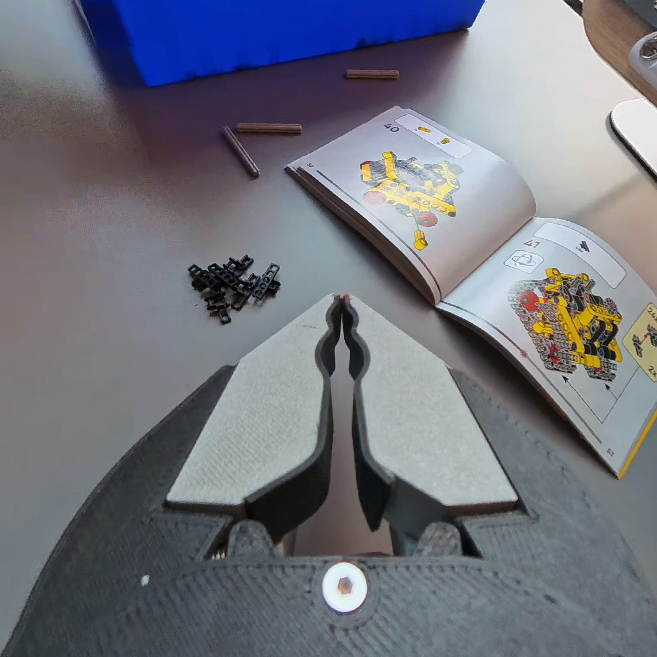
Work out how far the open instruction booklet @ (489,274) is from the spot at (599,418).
~89 mm.
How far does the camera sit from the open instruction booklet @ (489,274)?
~201 mm.
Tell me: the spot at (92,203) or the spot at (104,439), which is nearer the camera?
The spot at (104,439).
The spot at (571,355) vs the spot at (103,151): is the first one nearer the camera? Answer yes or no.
Yes.
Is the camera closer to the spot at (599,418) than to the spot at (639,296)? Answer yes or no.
Yes.
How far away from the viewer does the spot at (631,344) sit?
~190 mm.
